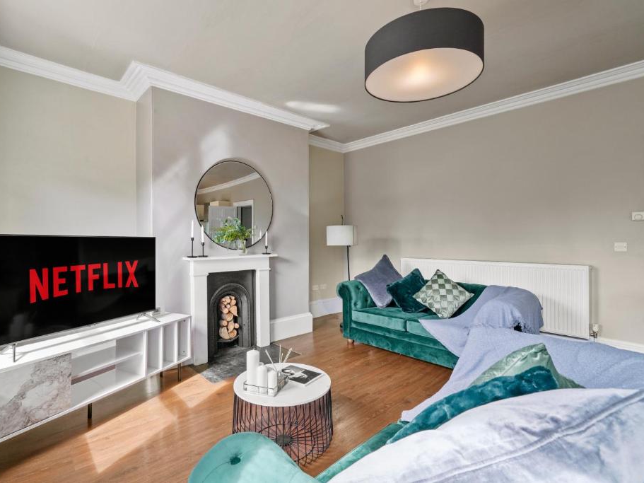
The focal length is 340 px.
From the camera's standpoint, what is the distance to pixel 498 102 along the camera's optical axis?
4.11 metres

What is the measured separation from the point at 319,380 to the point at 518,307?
5.36 feet

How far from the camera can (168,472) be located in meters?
1.77

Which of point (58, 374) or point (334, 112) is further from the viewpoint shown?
point (334, 112)

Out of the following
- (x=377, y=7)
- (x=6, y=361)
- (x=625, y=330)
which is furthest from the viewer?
(x=625, y=330)

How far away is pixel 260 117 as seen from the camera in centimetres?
403

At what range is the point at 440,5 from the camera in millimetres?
2389

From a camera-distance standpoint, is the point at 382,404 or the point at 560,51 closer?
the point at 382,404

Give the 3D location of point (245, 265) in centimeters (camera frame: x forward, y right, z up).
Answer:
(369, -85, -27)

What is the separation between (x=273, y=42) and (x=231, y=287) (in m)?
2.39

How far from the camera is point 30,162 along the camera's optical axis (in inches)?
114

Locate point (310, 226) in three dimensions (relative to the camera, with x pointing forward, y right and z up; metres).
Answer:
(5.29, -0.19, 0.23)

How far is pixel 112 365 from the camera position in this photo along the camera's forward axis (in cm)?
248

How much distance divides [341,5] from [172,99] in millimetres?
1886

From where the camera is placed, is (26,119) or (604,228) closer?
(26,119)

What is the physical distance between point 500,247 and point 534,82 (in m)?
1.81

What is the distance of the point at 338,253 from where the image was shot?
5.67 meters

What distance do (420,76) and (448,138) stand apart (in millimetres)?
2812

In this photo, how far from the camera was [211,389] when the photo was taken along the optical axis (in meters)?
2.75

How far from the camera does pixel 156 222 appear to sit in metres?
3.15

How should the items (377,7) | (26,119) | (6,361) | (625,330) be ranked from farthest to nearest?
(625,330) → (26,119) → (377,7) → (6,361)

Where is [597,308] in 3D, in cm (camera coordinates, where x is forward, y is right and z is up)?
(357, 279, -68)

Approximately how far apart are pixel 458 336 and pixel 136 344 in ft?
7.76
